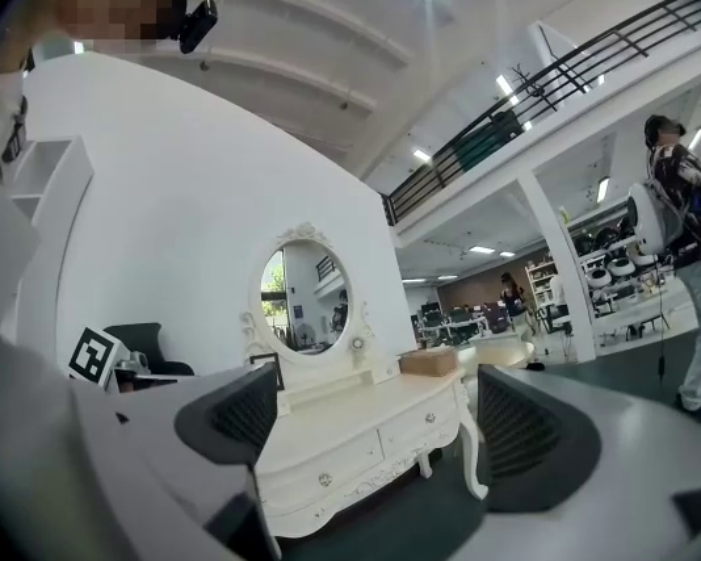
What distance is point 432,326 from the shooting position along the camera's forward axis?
618.8cm

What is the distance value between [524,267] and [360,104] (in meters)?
6.579

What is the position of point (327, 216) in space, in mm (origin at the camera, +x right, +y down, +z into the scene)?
(-148, -401, 1199)

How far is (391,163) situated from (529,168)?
3.668 metres

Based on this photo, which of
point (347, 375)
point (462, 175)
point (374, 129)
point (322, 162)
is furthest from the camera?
point (374, 129)

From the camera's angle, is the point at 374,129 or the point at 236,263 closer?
the point at 236,263

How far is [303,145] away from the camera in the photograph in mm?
1312

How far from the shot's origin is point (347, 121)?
4209mm

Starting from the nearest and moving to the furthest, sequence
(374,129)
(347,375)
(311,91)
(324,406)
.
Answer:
1. (324,406)
2. (347,375)
3. (311,91)
4. (374,129)

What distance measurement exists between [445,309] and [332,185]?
6.419m

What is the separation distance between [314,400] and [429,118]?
5236 mm

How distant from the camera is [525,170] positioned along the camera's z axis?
1.744 metres

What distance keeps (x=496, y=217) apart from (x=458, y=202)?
1354 millimetres

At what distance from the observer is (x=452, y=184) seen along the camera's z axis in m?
2.702

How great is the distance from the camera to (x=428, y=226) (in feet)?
10.743

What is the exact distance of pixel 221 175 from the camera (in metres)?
0.905

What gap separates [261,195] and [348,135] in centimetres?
503.2

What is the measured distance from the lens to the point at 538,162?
1576mm

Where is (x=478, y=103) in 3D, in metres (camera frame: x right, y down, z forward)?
(2.581, -3.725, 2.701)

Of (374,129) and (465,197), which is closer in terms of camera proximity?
(465,197)

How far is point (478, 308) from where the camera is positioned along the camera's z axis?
5.639m

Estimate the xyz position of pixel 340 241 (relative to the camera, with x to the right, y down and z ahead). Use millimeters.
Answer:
(-62, -239, 1183)

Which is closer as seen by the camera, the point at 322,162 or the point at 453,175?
the point at 322,162
